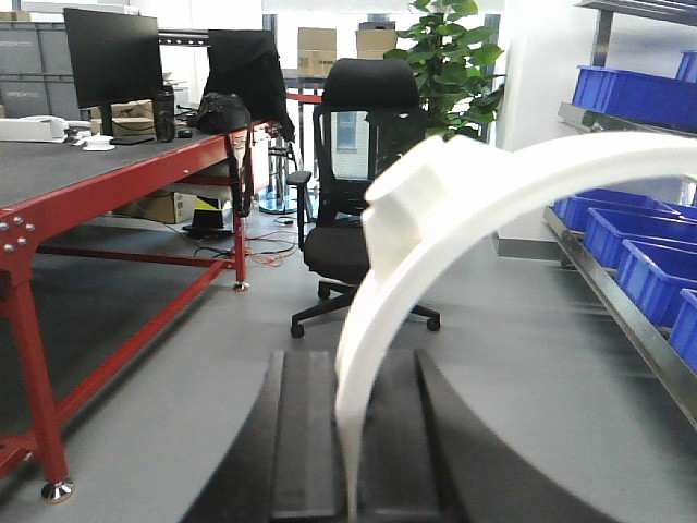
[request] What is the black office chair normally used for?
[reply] It is normally used for sitting on, such as while working at a desk.
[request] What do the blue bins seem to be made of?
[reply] The blue bins seem to be made of plastic.
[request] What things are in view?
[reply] In view are a curved white tube-like object, a black office chair, a red-framed workbench with a monitor, a leafy green plant, cardboard boxes and blue bins on racks.
[request] Tell me the distance between the thicker fitting seen at <419, 196> and the monitor seen at <112, 56>. Reply in plain English.
[reply] The thicker fitting seen at <419, 196> and the monitor seen at <112, 56> are 219 centimetres apart.
[request] What's the distance from my viewpoint to the point at <96, 278>? Reply in plain English.
[reply] The z-distance from the camera to the point at <96, 278> is 276 centimetres.
[request] Looking from the camera, how much further away is the point at <557, 445> than the thicker fitting seen at <419, 196>? Reply in plain English.
[reply] Along the viewing axis, the point at <557, 445> lies beyond the thicker fitting seen at <419, 196> by 155 centimetres.
